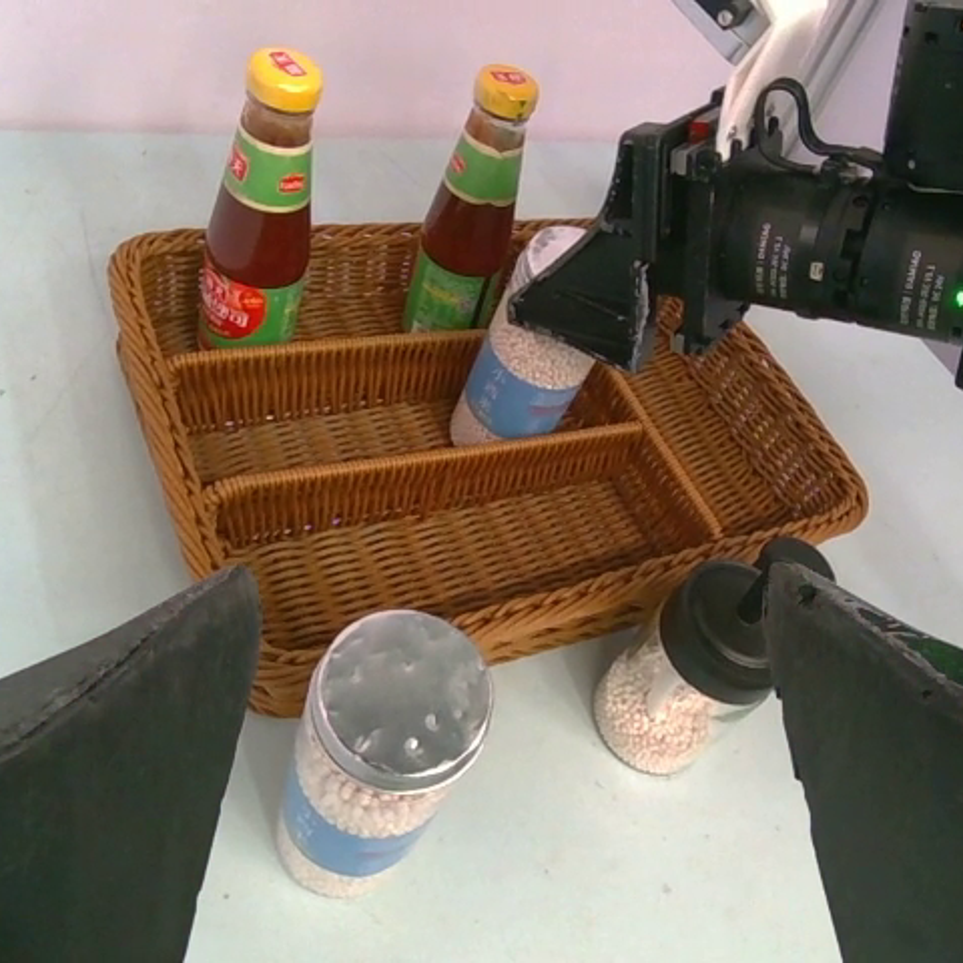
In the pointing direction, the distance still to close between the jaws and the brown wicker divided tray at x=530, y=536 is 0.218 meters.
The sideways correction needed to align the end effector with the brown wicker divided tray is 0.008 meters to the right.
